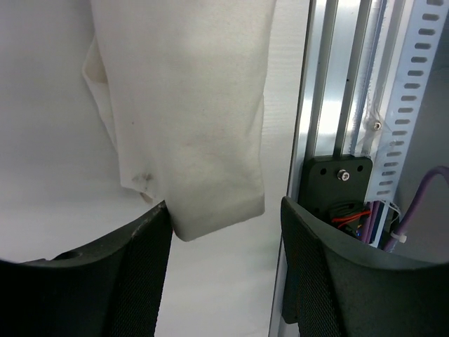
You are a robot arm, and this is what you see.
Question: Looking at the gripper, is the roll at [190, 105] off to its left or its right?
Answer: left

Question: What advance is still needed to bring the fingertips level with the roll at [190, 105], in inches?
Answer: around 0.6 in

